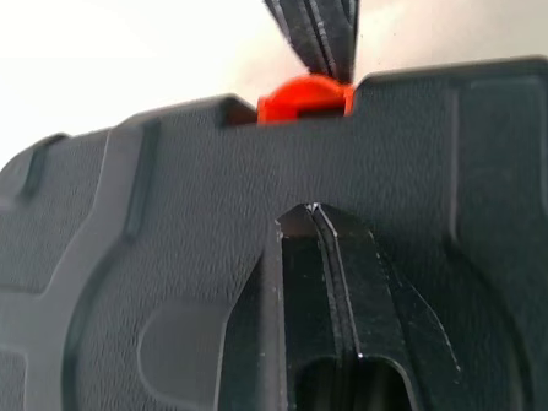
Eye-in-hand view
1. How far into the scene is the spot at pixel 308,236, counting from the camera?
approx. 8.0 cm
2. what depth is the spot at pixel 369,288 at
approx. 6.7 cm
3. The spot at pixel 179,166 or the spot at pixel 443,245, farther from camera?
the spot at pixel 179,166
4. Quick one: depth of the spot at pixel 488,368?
approx. 8.5 cm
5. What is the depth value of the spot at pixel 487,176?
approx. 9.6 cm
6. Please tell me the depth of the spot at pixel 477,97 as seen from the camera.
approx. 10.1 cm
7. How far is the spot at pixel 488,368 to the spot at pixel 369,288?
approx. 3.4 cm
